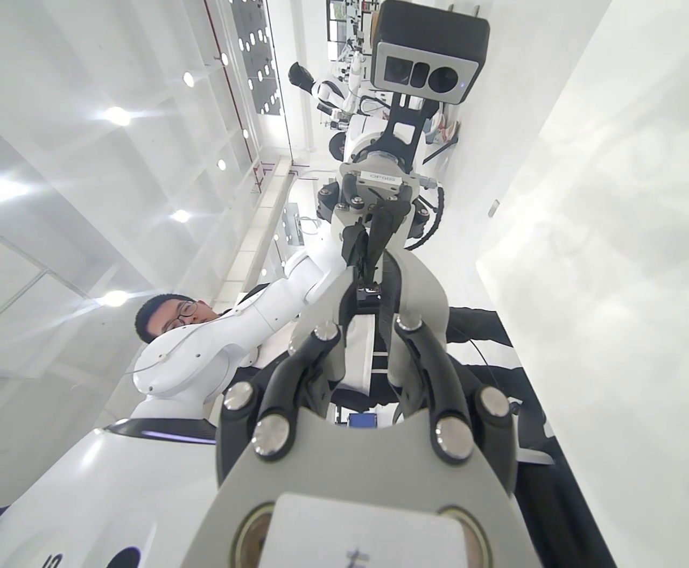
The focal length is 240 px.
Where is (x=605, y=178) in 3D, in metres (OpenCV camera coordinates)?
(0.260, -0.094, 0.259)

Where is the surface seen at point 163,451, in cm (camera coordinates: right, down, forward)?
(-25.1, 23.2, 29.9)

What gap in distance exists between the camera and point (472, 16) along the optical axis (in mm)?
141

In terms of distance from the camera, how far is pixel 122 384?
3408 millimetres

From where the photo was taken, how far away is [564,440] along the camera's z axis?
28.9 cm

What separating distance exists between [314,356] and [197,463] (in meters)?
0.36

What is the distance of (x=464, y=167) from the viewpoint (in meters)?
1.94

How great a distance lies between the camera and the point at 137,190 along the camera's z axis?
3693mm

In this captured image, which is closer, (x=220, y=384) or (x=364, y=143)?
(x=364, y=143)

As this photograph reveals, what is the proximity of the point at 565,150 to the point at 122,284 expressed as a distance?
5311 mm

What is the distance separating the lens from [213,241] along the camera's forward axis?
491.7cm

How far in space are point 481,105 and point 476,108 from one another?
6.8cm

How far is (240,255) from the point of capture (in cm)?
531.7

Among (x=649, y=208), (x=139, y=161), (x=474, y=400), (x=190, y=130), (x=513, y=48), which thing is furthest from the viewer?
(x=190, y=130)

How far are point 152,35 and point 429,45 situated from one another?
19.176ft

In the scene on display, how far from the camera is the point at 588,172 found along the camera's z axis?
0.912 ft

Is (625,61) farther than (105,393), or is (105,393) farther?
(105,393)

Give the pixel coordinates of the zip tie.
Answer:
(371, 293)
